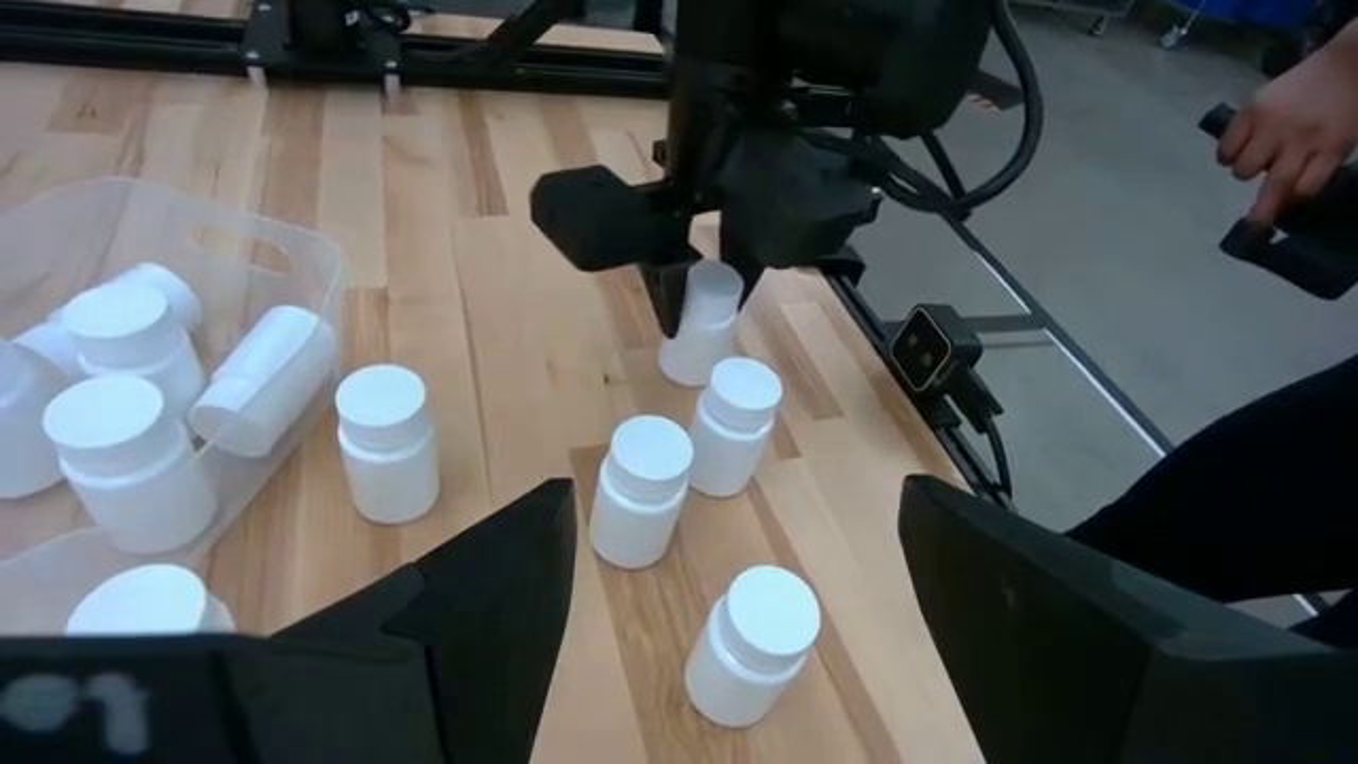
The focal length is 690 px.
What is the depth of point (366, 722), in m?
0.049
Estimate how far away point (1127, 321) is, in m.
2.293
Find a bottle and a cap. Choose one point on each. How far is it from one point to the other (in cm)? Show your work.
Bottle: at (747, 658), depth ≈ 24.8 cm
Cap: at (771, 608), depth ≈ 25.3 cm
Difference in the image plane ≈ 1.9 cm
Depth difference = 25.3 - 24.8 = 0.5 cm
Distance = sqrt(difference in the image plane^2 + depth difference^2) = sqrt(1.9^2 + 0.5^2) = 2.0 cm
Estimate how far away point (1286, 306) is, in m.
2.602
